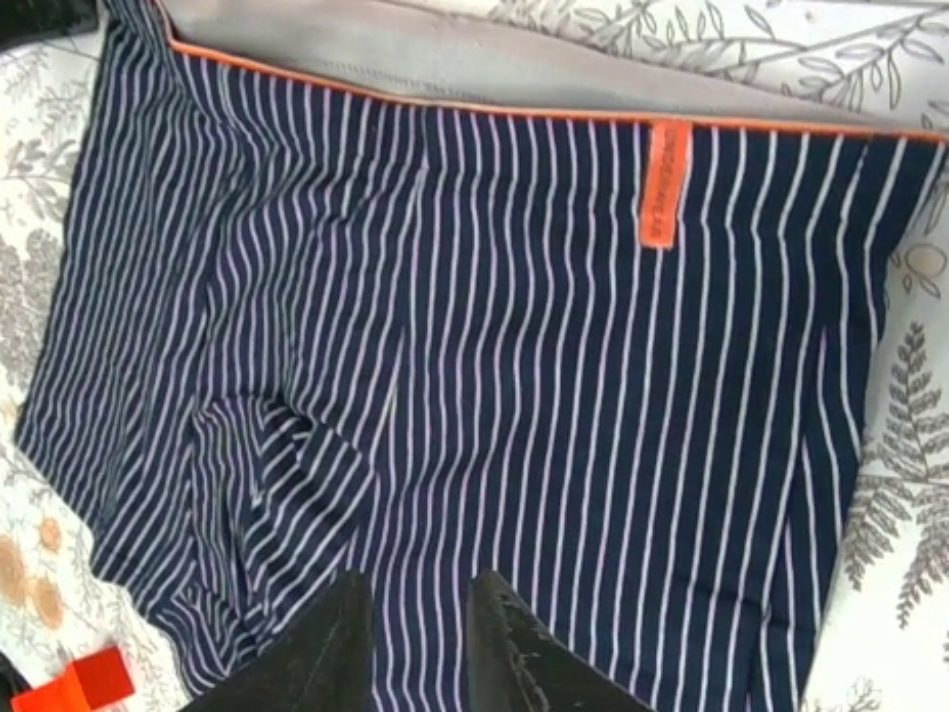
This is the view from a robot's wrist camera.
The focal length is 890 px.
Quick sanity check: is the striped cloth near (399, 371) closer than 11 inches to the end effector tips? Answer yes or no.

yes

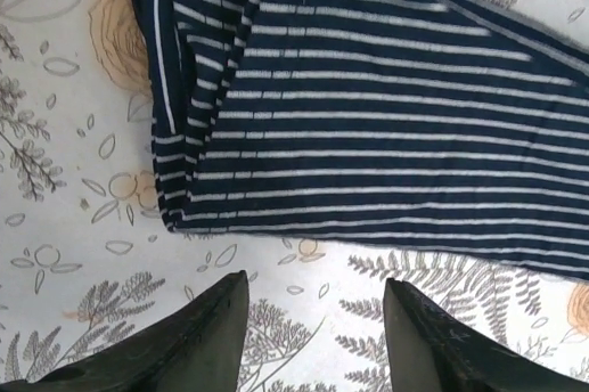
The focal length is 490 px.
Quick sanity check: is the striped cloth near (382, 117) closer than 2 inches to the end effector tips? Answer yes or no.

no

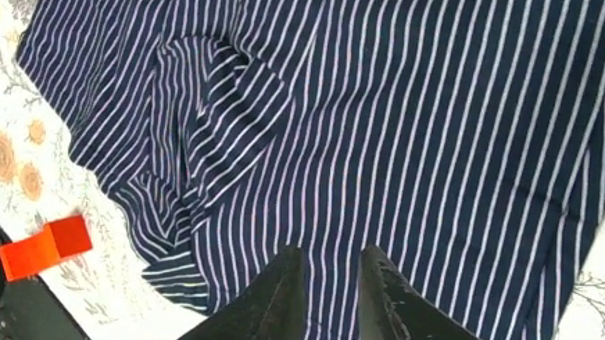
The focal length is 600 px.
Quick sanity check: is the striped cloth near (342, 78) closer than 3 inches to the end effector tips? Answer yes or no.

no

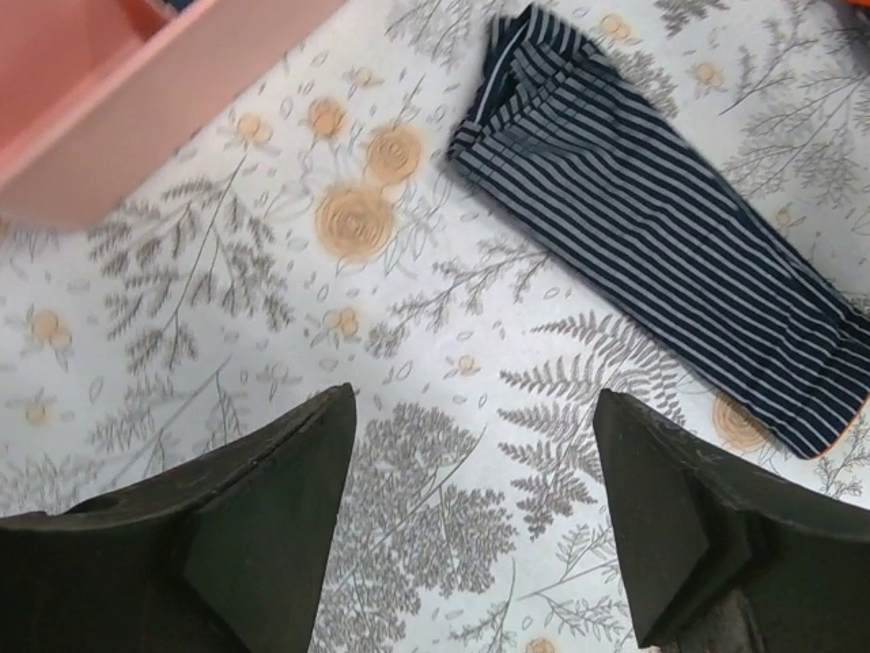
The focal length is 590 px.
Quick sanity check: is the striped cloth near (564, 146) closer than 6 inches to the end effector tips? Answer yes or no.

no

